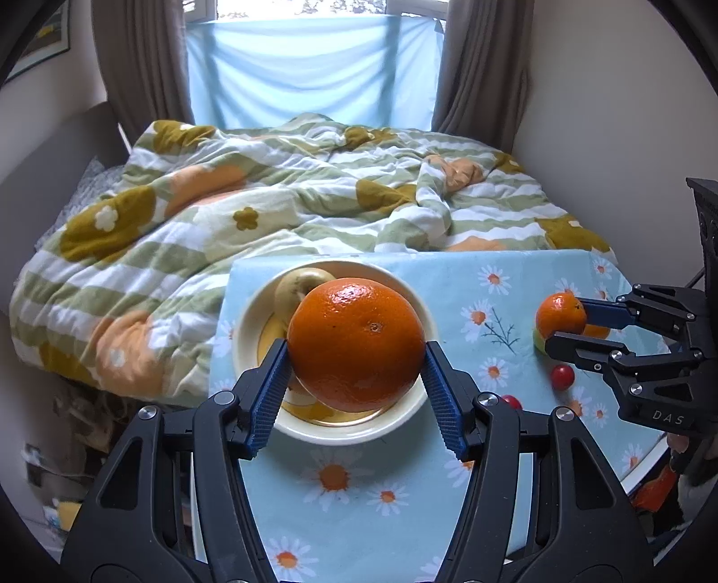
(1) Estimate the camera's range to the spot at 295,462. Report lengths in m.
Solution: ~0.202 m
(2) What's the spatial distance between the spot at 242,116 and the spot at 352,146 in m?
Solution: ~0.706 m
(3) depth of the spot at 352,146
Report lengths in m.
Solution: ~1.008 m
